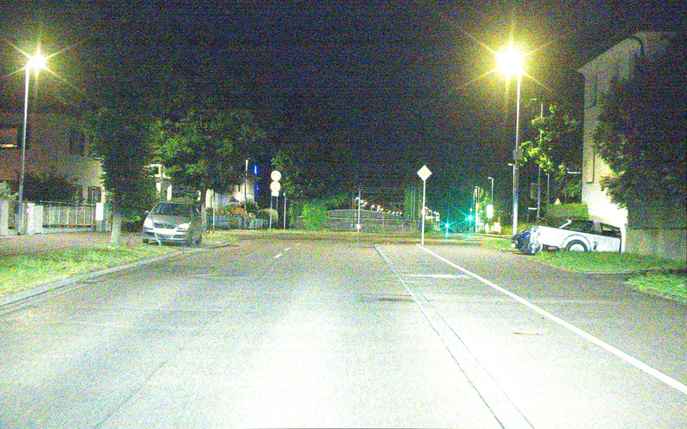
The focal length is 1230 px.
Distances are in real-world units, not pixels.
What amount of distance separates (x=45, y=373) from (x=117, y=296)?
8113 mm

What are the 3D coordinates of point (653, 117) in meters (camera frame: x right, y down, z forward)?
(6.93, -2.03, 27.16)

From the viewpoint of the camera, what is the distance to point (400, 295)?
2070 cm

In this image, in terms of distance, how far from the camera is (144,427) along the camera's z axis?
834 cm

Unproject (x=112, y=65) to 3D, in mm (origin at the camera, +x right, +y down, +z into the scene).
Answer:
(-5419, -3400, 29078)

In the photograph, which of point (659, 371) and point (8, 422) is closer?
point (8, 422)

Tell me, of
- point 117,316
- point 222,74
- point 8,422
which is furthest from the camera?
point 222,74

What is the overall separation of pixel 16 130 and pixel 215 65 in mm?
19530

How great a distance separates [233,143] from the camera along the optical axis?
47.5 meters

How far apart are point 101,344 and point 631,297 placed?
35.5ft

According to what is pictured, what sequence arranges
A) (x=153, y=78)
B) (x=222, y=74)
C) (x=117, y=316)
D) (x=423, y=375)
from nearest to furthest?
(x=423, y=375) → (x=117, y=316) → (x=153, y=78) → (x=222, y=74)

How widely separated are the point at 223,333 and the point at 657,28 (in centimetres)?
2774

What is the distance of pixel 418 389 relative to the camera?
10.2 m

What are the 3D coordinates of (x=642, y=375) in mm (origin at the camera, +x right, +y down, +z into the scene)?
(2708, 1474, 11028)

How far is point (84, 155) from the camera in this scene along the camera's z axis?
215 ft

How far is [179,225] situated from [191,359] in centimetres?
2860

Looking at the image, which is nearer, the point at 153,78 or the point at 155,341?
the point at 155,341

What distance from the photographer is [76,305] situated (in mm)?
16957

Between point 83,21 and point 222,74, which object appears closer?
point 83,21

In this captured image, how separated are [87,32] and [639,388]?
22.0m

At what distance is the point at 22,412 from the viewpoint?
28.9 feet

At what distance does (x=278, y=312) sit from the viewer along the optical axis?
16.8 metres

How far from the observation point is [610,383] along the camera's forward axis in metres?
10.4
